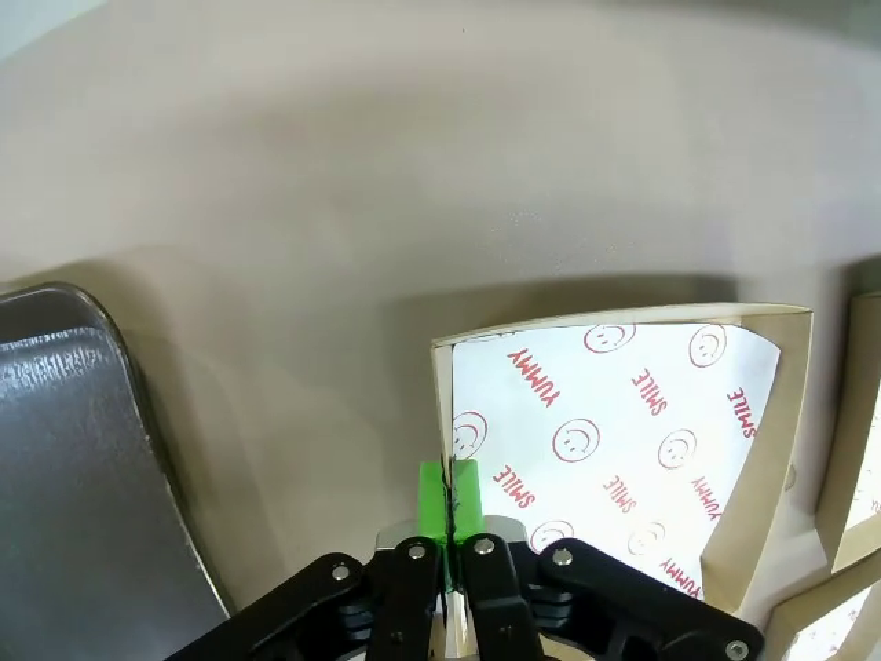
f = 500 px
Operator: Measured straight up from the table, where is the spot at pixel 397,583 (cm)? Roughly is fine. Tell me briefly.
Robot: It's 8cm up.
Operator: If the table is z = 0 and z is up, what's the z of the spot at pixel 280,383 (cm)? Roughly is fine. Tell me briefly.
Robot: It's 0cm up.
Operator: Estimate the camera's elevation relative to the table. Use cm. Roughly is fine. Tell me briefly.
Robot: It's 16cm up.
